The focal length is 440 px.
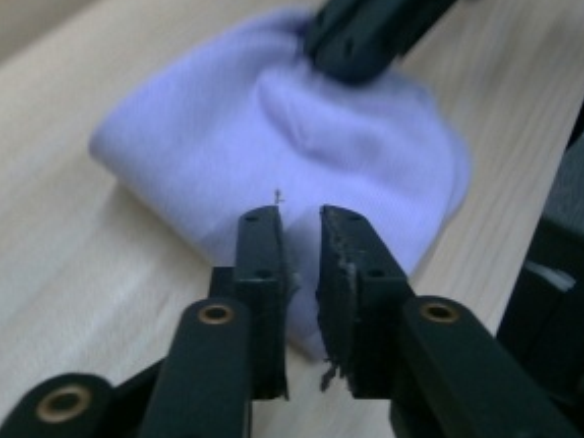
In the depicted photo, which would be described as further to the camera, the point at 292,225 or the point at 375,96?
the point at 375,96

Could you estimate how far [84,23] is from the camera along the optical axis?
156mm

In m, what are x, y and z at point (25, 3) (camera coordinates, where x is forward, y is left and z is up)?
(0.155, 0.099, 0.080)

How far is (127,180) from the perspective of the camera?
100 mm

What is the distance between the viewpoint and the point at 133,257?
0.394 feet

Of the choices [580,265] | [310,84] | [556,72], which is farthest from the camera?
[580,265]

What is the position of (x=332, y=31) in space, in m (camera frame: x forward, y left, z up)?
(0.124, -0.011, 0.053)

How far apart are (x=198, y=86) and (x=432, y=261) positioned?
0.284 feet

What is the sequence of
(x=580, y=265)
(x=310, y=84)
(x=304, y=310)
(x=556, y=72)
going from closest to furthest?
(x=304, y=310), (x=310, y=84), (x=556, y=72), (x=580, y=265)

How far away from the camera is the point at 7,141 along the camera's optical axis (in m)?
0.13

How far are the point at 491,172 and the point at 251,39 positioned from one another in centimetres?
9.7

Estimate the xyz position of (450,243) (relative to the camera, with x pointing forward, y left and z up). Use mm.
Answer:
(143, -50, -8)

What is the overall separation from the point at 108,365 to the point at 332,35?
105 millimetres

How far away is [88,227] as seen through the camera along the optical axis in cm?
12.2

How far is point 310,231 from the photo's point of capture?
0.10 metres

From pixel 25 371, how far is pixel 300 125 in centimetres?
9.1

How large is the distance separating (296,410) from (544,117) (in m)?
0.15

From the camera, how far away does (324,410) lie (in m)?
0.11

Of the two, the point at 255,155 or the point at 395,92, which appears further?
the point at 395,92

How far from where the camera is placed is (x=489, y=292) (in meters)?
0.14

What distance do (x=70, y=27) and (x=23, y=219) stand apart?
0.256 feet

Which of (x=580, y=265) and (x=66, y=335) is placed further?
(x=580, y=265)

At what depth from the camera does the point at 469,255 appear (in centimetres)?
14.3
